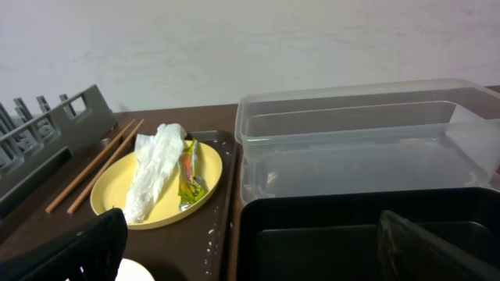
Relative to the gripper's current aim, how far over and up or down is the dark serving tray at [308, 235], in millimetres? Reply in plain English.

Jog 66 millimeters to the right and 141 millimeters down.

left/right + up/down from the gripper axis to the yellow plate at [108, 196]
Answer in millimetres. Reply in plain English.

In the gripper's frame, pointing the fingers straight at the yellow plate at [108, 196] calls for a shift of 200 millimeters to the left and 151 millimeters down.

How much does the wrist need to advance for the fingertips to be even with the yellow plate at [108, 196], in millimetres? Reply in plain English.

Around 219 millimeters to go.

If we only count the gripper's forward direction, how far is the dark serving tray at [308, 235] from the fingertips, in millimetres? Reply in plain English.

Close to 139 millimeters.

